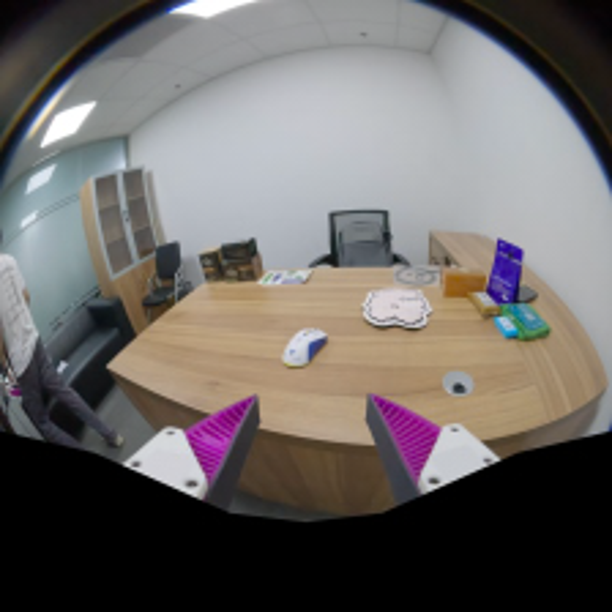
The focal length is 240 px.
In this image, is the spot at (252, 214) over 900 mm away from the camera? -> Yes.
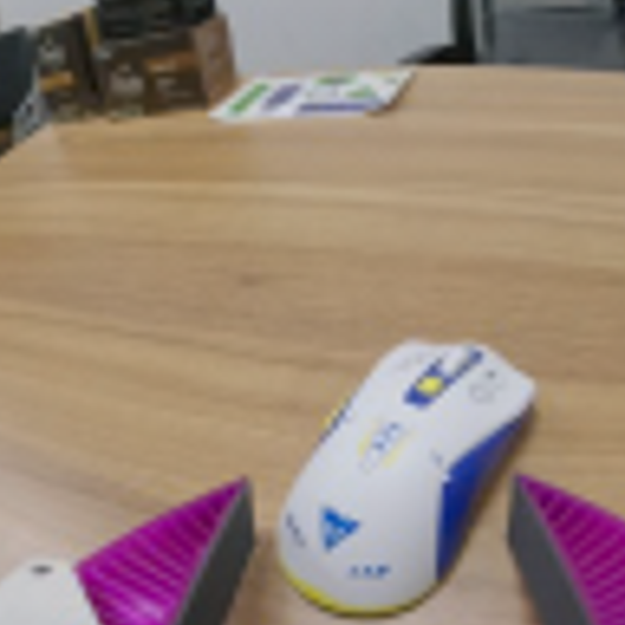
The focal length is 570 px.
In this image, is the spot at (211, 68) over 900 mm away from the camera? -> No.
